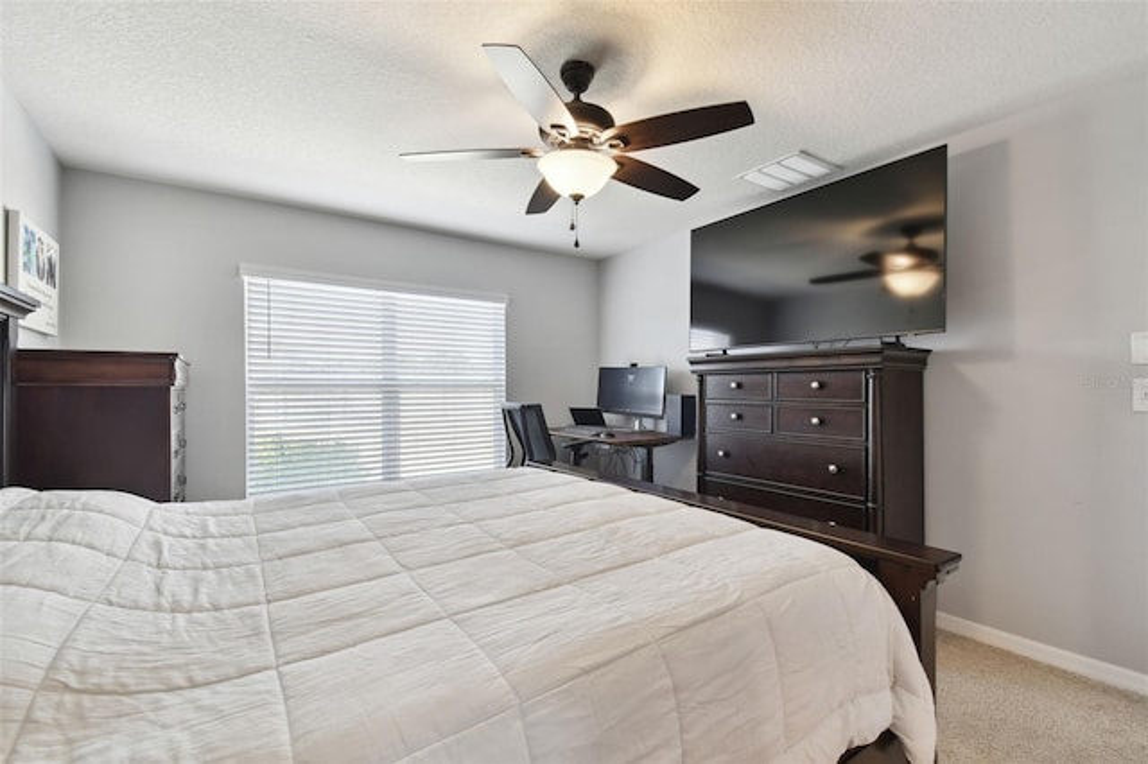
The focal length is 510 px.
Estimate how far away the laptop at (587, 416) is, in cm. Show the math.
Endpoints: (571, 416), (604, 417)
True size ~ 30.0 cm
Size in pixels = sqrt((604 - 571)**2 + (417 - 416)**2) = 33 px
Distance from the camera = focal length * true size / size in pixels = 510 * 30.0 / 33 = 463.6 cm
